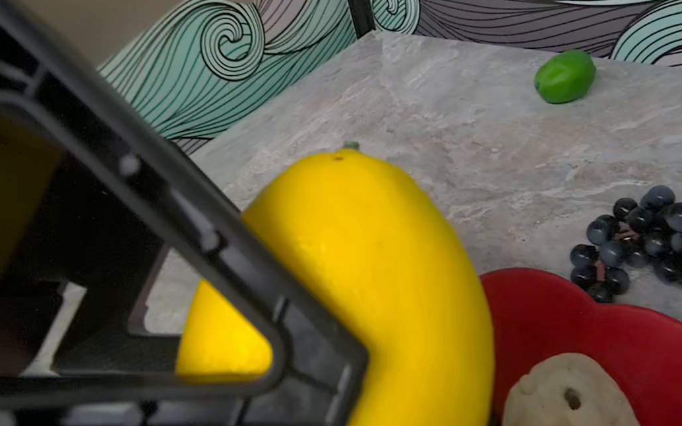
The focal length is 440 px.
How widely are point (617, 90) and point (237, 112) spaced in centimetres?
55.1

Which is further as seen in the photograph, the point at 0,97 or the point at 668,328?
the point at 668,328

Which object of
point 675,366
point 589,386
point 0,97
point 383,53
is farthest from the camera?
point 383,53

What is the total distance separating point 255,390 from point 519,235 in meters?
0.361

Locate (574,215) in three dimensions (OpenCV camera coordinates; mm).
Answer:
(211, 3, 387)

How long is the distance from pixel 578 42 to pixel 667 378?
48.9 centimetres

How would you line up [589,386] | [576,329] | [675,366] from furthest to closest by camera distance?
1. [576,329]
2. [675,366]
3. [589,386]

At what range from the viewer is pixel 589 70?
1.602 ft

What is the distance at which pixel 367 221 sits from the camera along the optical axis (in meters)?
0.083

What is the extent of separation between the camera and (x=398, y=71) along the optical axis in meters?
0.682

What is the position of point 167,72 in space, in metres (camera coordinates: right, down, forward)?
(-0.246, -0.188, 0.656)

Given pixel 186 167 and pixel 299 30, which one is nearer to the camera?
pixel 186 167

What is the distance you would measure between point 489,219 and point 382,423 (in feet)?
1.192

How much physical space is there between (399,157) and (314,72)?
310 mm

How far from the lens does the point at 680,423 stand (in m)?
0.227

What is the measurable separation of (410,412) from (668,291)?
0.331m

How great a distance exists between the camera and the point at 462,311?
8.3cm

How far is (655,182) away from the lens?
0.387 metres

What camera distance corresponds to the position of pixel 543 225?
1.274 feet

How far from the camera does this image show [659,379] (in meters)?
0.240

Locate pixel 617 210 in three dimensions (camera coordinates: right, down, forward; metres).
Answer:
(0.218, -0.002, 0.336)

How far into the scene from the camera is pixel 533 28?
628 mm

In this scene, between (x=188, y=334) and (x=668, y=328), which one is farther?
(x=668, y=328)
